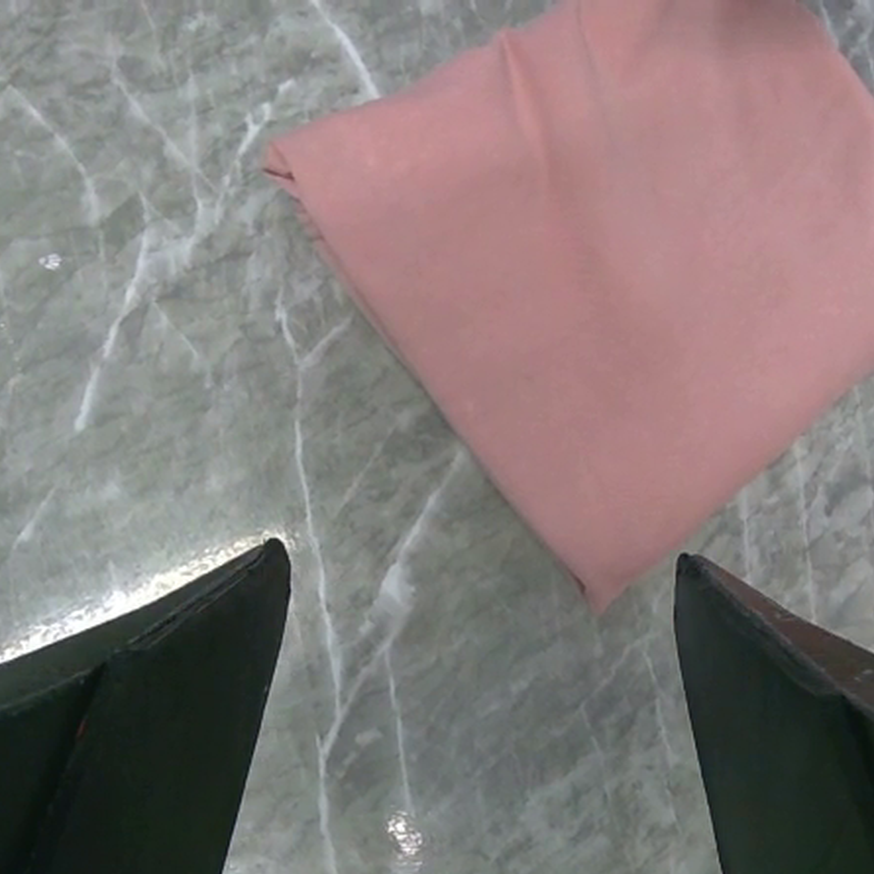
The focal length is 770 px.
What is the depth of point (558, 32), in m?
0.33
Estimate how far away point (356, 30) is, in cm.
33.1
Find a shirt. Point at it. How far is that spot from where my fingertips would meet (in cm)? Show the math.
Where the fingertips would meet: at (479, 568), depth ≈ 14.9 cm
Shirt: at (631, 295), depth ≈ 32.3 cm
Ahead = object depth - fingertip depth = 32.3 - 14.9 = 17.4 cm
Right of the fingertips ≈ 5.7 cm
Down from the fingertips ≈ -9.4 cm
Straight-line distance = √(ahead² + right² + down²) = √(17.4² + 5.7² + (-9.4)²) = 20.6 cm
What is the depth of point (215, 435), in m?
0.29
